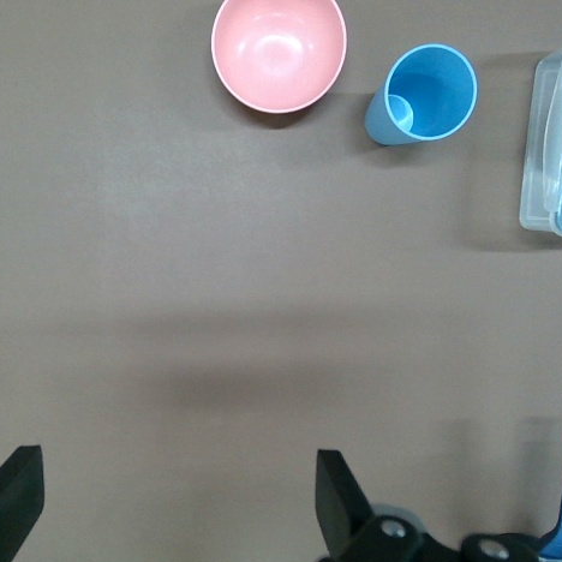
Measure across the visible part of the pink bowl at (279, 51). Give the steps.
Real size: about 13.3 cm
Opposite edges: (213, 56), (344, 56)
Apparent size = 344 - 213 = 131 px
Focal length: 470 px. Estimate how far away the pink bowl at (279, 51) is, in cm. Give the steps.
Depth = focal length * real size / apparent size = 470 * 13.3 / 131 = 47.7 cm
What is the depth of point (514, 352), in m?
0.554
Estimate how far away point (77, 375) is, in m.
0.566
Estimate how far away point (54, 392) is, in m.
0.569
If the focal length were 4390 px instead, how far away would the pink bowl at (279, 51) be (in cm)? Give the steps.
Depth = focal length * real size / apparent size = 4390 * 13.3 / 131 = 445.7 cm
